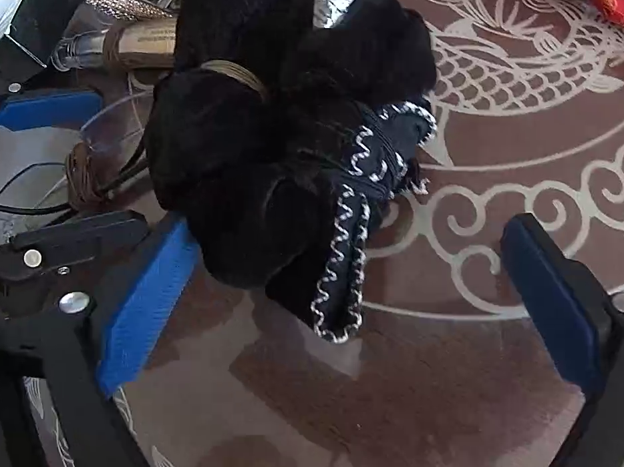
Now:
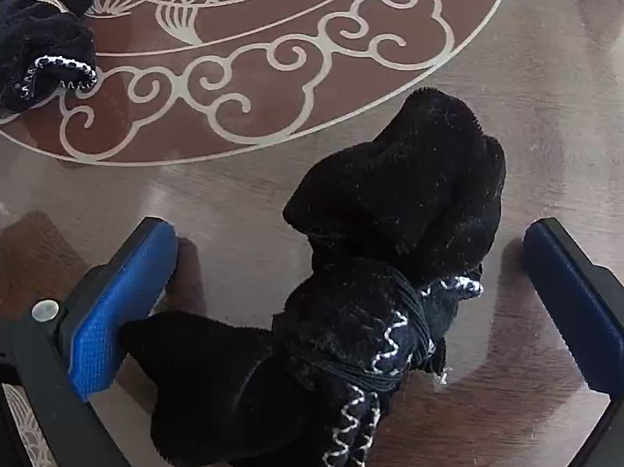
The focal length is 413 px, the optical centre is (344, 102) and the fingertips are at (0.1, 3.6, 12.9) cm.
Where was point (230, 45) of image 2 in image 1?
[486, 178]
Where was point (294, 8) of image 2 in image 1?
[559, 143]
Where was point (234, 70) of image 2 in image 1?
[487, 215]
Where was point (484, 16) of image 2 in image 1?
out of view
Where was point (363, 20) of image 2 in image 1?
out of view
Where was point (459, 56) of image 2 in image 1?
out of view
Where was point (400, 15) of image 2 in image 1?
out of view
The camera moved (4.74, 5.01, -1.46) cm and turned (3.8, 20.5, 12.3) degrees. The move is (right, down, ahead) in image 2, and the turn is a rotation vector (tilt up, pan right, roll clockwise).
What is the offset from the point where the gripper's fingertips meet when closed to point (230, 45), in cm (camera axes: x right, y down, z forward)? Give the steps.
Same point in image 1: (486, 178)
Lens distortion: small
Without the rotation = (486, 178) rotated by (-3.8, -20.5, -12.3) degrees = (350, 186)
Parallax in y = 186 - 45 = 141 px
Pixels from centre = 186 - 102 = 84 px
Depth = (focal length * move down - pixels from centre * move ahead) / parallax = (413 * 5.01 - 84 * (-1.46)) / 141 = (2069.13 - (-122.64)) / 141 = 2191.77 / 141 = 15.5 cm
Right of the camera = (x - centre x) * depth / focal length = (230 - 344) * 15.5 / 413 = -4.3 cm
Down from the camera = (y - centre y) * depth / focal length = (45 - 102) * 15.5 / 413 = -2.1 cm
Offset = (right, down, depth) - fingertips = (-4.3, -2.1, 15.5) - (0.1, 3.6, 12.9) = (-4.4, -5.7, 2.6) cm
Between the fingers? no
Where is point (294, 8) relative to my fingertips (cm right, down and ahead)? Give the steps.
Same point in image 1: (559, 143)
Lens distortion: large, but it mostly cancels out here
Without the rotation = (559, 143) rotated by (-3.8, -20.5, -12.3) degrees = (402, 138)
Parallax in y = 138 - 8 = 130 px
Pixels from centre = 138 - 102 = 36 px
Depth = (focal length * move down - pixels from centre * move ahead) / parallax = (413 * 5.01 - 36 * (-1.46)) / 130 = (2069.13 - (-52.56)) / 130 = 2121.69 / 130 = 16.3 cm
Right of the camera = (x - centre x) * depth / focal length = (294 - 344) * 16.3 / 413 = -2.0 cm
Down from the camera = (y - centre y) * depth / focal length = (8 - 102) * 16.3 / 413 = -3.7 cm
Offset = (right, down, depth) - fingertips = (-2.0, -3.7, 16.3) - (0.1, 3.6, 12.9) = (-2.1, -7.3, 3.4) cm
Between the fingers? no
